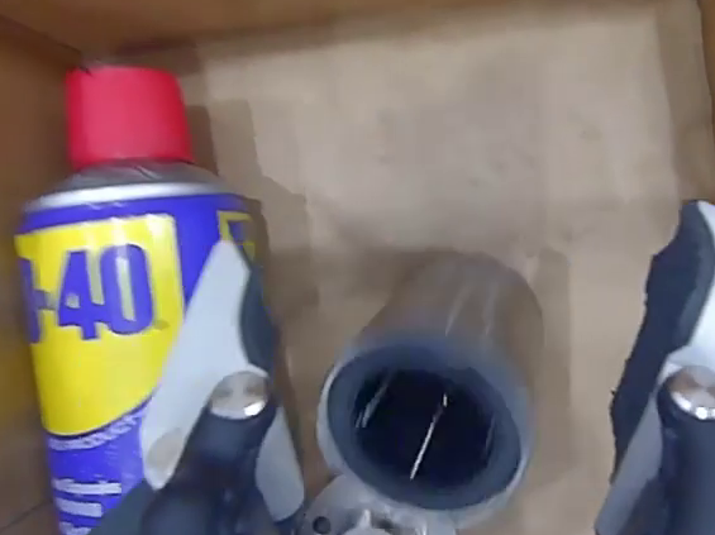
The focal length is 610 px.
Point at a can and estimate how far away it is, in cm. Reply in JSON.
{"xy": [114, 253], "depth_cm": 15.3}
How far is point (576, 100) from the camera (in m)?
0.208
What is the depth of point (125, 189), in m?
0.157
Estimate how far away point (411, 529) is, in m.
0.202
